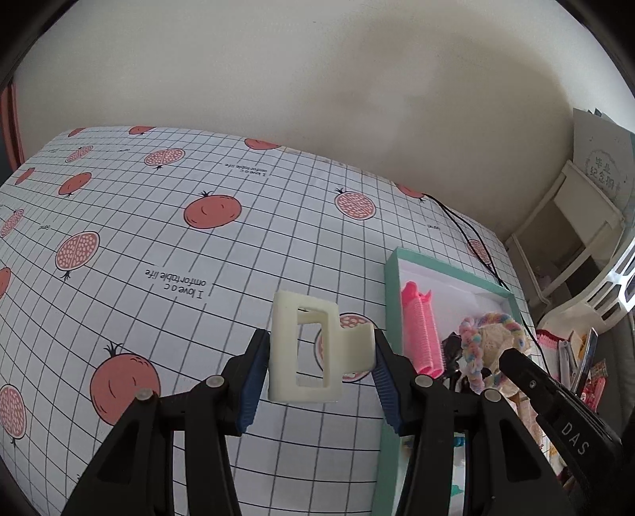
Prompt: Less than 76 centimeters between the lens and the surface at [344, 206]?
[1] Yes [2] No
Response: 1

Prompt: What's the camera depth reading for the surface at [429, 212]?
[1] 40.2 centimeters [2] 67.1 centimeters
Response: 1

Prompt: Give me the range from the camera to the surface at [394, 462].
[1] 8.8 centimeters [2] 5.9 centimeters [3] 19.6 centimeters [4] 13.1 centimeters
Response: 4

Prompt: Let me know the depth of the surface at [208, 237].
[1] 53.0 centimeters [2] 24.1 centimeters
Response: 2

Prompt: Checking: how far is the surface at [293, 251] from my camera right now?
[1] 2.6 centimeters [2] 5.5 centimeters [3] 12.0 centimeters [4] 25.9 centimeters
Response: 4

